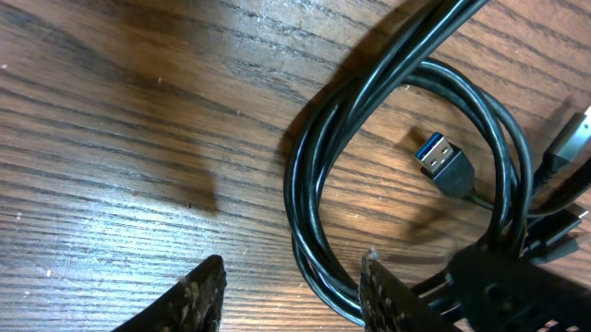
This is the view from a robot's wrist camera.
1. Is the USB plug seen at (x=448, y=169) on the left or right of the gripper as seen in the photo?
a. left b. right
b.
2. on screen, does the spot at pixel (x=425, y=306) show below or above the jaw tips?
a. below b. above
a.
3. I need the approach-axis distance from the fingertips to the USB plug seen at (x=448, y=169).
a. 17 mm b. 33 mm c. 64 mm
b.
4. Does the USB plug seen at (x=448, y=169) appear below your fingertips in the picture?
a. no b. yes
a.
